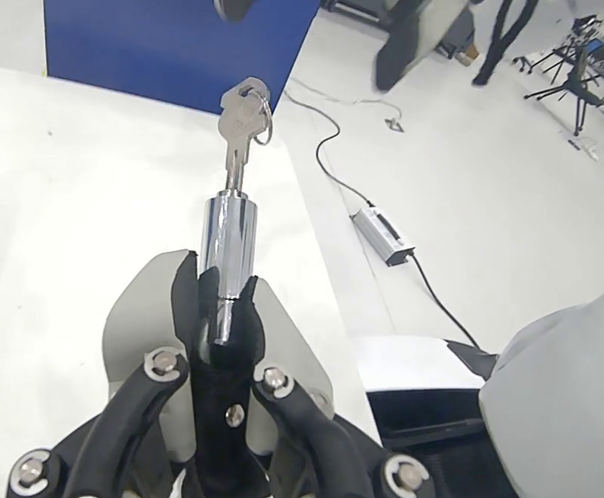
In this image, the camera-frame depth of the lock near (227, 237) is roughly 12.1 centimeters.
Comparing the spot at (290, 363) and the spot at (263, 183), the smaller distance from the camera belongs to the spot at (290, 363).
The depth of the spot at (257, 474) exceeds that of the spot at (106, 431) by 4.4 centimeters.
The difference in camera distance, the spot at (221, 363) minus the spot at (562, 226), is -263.6 centimeters.
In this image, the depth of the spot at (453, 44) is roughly 478.1 centimeters.
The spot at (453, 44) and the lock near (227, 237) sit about 550.6 centimeters from each other.
